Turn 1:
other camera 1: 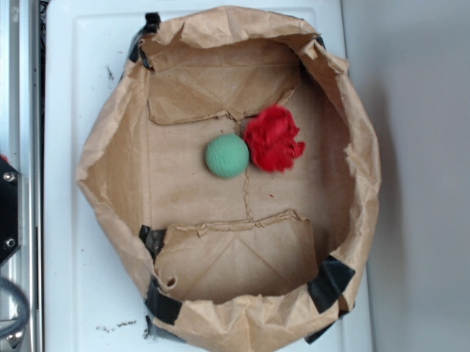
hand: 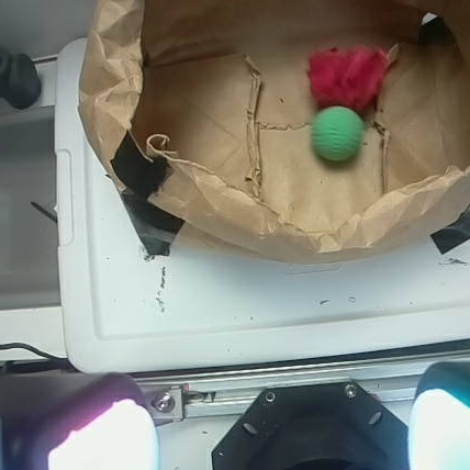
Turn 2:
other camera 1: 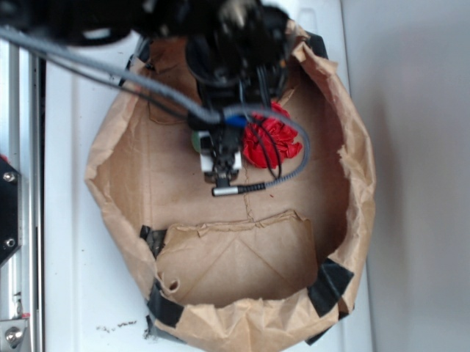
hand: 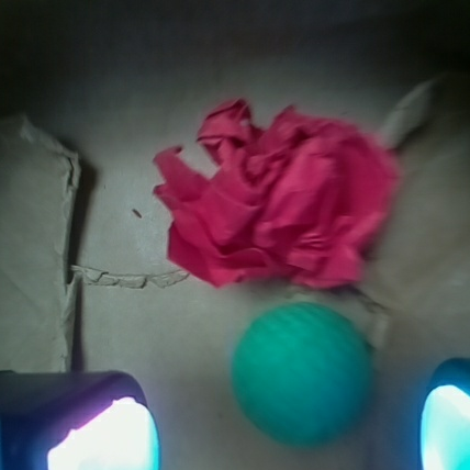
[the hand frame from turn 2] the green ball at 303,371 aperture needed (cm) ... 3.6
